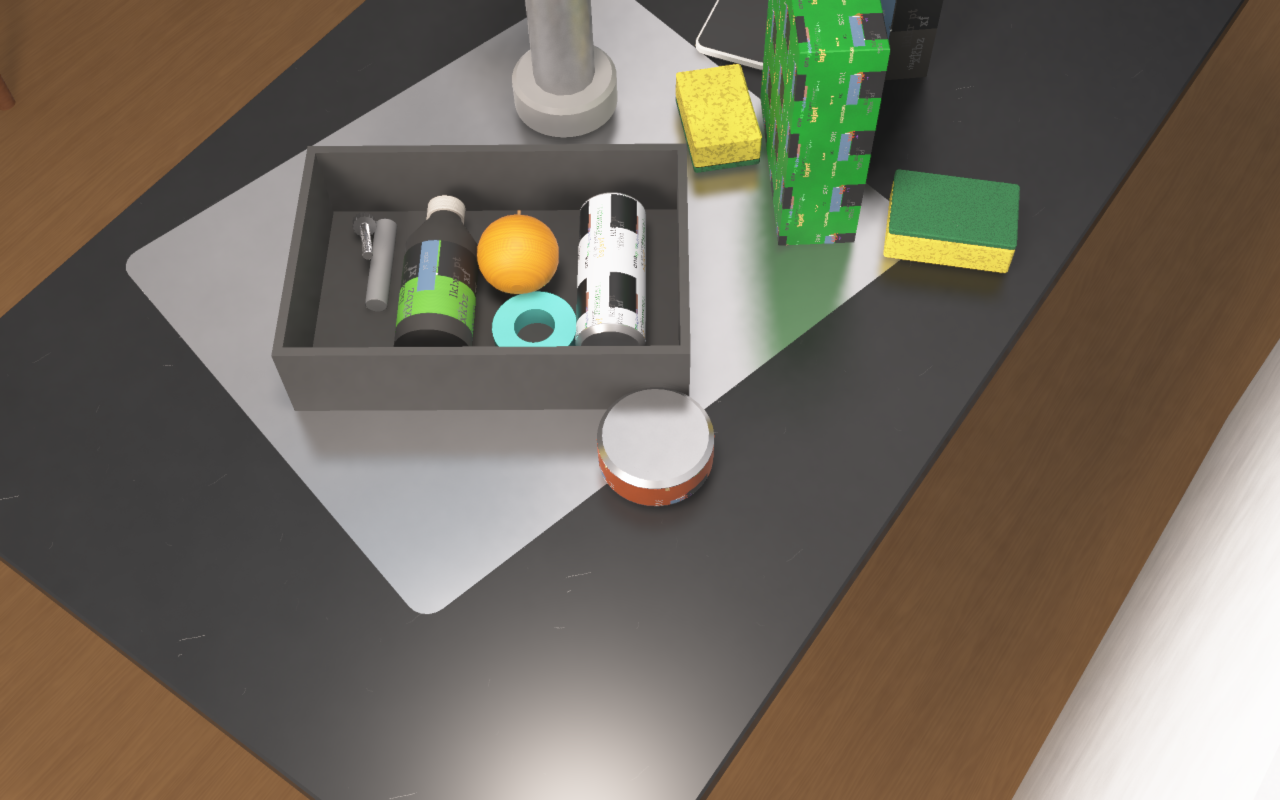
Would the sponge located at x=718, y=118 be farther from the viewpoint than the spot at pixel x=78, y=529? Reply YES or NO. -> YES
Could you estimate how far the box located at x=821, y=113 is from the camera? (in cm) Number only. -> 100.7
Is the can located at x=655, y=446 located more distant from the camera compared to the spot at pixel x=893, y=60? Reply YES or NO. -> NO
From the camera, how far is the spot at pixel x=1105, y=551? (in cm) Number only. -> 173.6
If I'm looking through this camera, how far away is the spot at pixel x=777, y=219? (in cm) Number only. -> 113.3
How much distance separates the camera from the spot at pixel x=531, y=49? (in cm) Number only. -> 116.2
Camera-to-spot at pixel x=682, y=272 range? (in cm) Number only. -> 102.9
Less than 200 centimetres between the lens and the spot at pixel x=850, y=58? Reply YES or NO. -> YES
